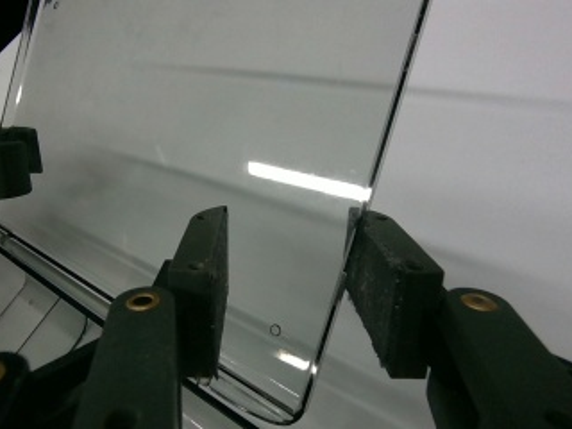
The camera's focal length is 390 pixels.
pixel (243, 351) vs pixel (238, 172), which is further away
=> pixel (238, 172)
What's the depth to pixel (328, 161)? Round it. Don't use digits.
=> seven inches
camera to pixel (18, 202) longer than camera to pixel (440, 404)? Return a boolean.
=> true
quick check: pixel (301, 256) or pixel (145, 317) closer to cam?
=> pixel (145, 317)
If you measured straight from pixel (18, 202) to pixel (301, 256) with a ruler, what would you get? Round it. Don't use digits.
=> eight inches
